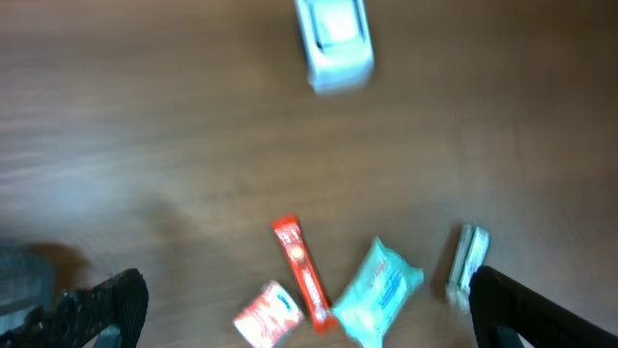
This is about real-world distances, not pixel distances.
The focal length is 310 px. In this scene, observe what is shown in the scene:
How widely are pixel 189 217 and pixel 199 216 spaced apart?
0.013 m

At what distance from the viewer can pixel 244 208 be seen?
433 millimetres

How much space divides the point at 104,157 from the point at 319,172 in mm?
295

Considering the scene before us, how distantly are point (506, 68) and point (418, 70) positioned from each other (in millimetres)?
166

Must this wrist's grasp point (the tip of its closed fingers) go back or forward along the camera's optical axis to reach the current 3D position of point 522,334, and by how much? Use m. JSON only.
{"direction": "back", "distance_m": 0.024}

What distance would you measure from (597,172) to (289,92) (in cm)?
53.0

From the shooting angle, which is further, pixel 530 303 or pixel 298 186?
pixel 298 186

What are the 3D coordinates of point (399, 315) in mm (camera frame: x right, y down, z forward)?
(123, 193, 428)

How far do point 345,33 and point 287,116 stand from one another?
0.141 m

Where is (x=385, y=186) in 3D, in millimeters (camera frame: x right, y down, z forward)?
(113, 17, 466)

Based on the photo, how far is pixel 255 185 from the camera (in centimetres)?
44.2

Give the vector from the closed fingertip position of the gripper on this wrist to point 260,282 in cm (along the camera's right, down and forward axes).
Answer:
(-6.5, 10.9, 31.9)

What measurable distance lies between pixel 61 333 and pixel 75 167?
0.442 m

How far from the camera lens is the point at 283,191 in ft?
1.459

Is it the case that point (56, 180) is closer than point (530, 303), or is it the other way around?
point (530, 303)

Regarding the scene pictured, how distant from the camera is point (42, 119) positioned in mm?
423

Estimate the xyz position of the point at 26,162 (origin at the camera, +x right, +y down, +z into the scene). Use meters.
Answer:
(-0.374, -0.015, 0.409)

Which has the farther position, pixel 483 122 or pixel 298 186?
pixel 483 122

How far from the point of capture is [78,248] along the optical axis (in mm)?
394

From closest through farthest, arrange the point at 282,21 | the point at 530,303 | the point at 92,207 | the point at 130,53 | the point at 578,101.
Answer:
the point at 530,303
the point at 92,207
the point at 130,53
the point at 282,21
the point at 578,101

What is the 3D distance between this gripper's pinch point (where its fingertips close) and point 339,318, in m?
0.326

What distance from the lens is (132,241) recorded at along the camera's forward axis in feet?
1.328

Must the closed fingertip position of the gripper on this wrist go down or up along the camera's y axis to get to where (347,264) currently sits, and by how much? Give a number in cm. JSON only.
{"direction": "down", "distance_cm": 9.0}

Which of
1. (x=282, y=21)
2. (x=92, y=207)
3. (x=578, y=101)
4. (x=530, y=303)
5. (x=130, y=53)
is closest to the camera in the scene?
(x=530, y=303)

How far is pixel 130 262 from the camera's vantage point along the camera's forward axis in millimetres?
399

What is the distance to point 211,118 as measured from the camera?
1.491 ft

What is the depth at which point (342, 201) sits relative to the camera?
453 mm
